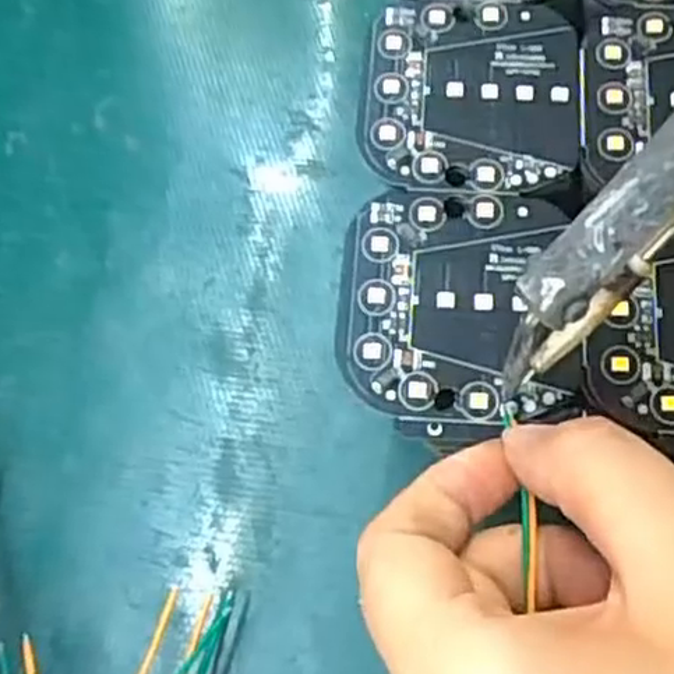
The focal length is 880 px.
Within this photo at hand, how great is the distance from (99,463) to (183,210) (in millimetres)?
78

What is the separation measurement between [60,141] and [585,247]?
186 millimetres

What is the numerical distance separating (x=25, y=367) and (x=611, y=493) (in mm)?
177

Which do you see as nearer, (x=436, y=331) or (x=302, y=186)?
(x=436, y=331)

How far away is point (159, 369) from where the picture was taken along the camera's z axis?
0.258m

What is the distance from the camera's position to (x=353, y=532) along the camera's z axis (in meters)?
0.242

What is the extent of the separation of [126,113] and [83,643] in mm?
156

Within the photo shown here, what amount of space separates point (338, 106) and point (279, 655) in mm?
162

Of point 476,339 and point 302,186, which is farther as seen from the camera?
point 302,186

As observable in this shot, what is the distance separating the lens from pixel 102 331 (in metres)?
0.263

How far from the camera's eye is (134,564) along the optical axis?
0.244 metres

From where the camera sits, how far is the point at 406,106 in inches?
8.34

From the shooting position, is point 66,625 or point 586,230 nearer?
point 586,230

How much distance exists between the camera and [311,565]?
24.1 centimetres

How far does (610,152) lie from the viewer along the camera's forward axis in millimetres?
205

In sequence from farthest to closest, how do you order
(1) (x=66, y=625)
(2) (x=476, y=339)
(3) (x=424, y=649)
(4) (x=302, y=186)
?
(4) (x=302, y=186), (1) (x=66, y=625), (2) (x=476, y=339), (3) (x=424, y=649)

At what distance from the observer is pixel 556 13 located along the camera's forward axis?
0.712 ft

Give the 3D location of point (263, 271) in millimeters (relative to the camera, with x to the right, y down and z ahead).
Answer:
(-22, -20, 265)

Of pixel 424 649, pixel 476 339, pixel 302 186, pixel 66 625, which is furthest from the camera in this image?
pixel 302 186

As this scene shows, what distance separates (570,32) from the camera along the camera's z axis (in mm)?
215

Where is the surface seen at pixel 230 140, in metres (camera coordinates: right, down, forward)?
(-0.033, -0.062, 0.277)

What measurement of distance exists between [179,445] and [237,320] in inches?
1.54

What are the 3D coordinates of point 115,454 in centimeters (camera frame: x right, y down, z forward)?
(-6.1, 3.2, 25.3)
